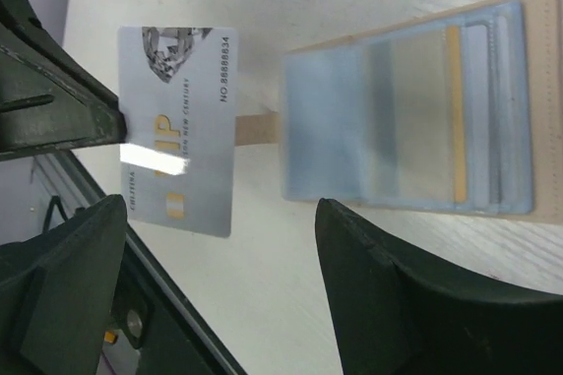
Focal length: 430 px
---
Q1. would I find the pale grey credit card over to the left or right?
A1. left

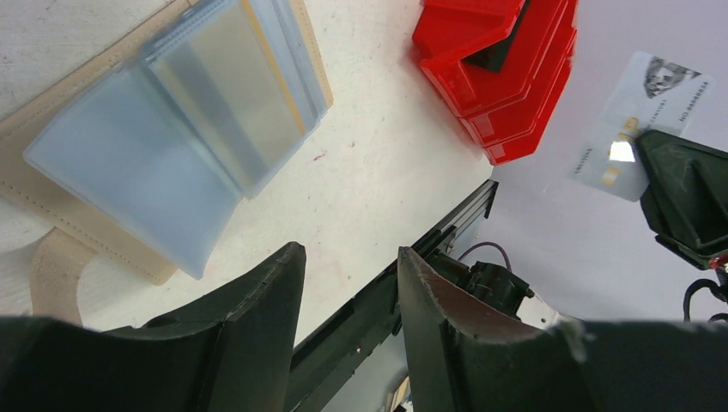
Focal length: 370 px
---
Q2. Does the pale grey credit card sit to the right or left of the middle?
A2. right

